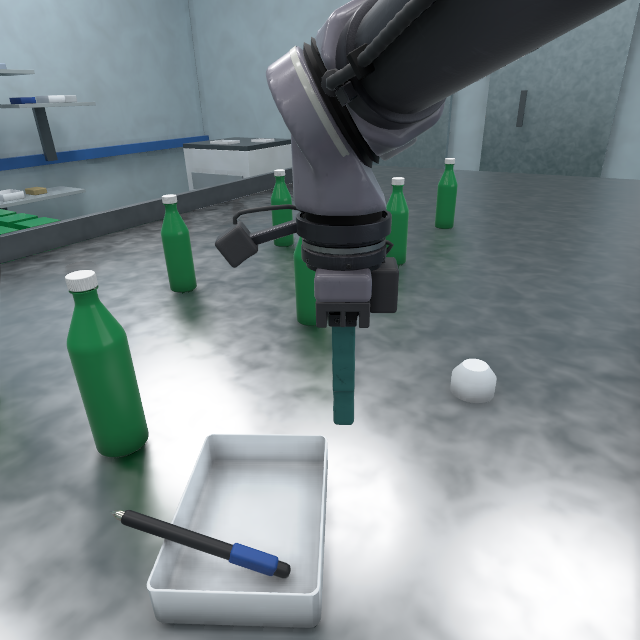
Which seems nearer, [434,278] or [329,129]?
[329,129]

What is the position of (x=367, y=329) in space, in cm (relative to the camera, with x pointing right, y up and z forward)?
(10.1, -2.0, 99.5)

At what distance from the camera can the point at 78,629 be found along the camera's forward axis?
44.5cm

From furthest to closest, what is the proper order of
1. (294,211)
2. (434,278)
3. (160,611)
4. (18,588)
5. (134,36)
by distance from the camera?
(134,36) > (294,211) > (434,278) > (18,588) > (160,611)

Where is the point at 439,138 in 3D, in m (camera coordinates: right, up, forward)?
(1.199, 1.822, 4.719)

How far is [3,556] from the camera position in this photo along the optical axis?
0.519m

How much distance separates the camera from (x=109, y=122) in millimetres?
5190

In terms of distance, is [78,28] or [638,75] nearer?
[638,75]

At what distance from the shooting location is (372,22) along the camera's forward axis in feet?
0.680

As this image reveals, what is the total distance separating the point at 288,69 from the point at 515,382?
0.680m

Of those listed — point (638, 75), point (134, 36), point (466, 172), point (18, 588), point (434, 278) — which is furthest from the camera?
point (134, 36)

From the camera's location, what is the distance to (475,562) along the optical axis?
1.634 ft

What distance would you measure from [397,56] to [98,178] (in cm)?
579.2

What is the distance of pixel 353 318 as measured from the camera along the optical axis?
1.139 feet

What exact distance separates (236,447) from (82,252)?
3.964 feet

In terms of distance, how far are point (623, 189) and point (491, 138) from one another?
2.456 m

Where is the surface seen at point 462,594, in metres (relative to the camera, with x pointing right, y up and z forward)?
(0.142, -0.273, 0.467)

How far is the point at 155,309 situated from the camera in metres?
1.117

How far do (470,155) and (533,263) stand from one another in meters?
3.766

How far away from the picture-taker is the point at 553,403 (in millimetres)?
746

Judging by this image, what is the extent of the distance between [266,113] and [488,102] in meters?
2.657

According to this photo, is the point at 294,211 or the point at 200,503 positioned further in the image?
the point at 294,211

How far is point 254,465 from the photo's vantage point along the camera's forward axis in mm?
633
